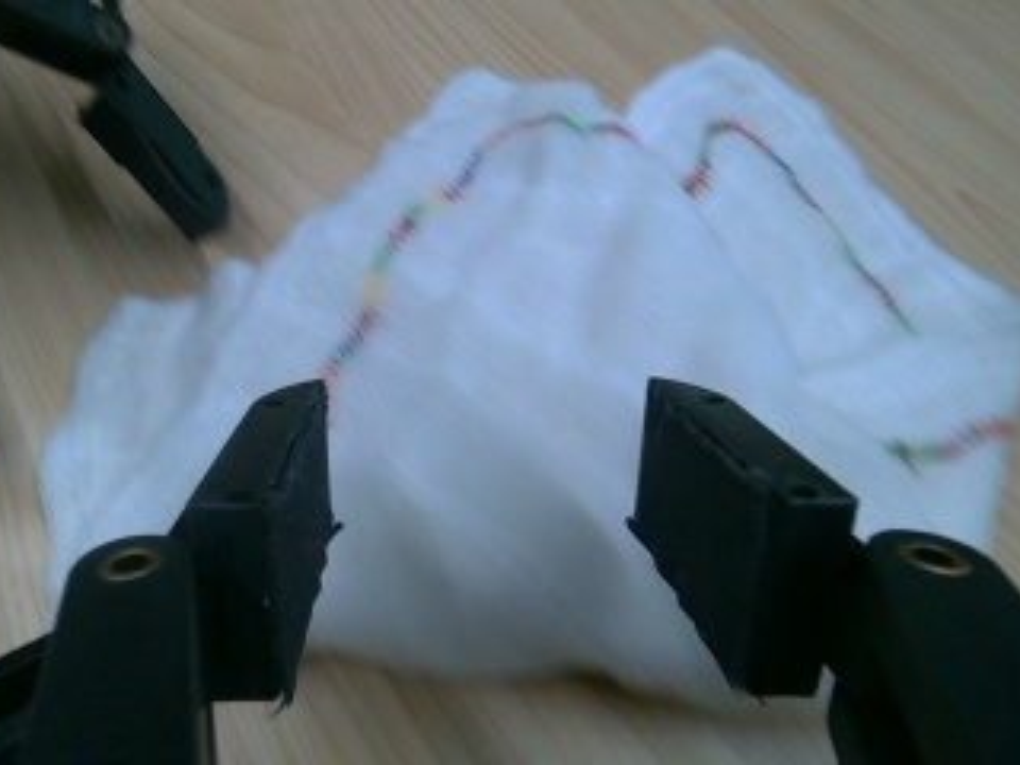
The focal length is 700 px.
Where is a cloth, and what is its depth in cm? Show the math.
Pixel: (568, 250)
Edge pixels: (113, 312), (1017, 406)
Span in pixels = √((1017 − 113)² + (406 − 312)²) = 909 px
Real span ≈ 23.5 cm
Depth = focal length × real span ÷ span in pixels = 700 × 23.5 ÷ 909 = 18.1 cm
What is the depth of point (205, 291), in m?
0.17
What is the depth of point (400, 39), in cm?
23.2
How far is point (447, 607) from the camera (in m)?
0.13
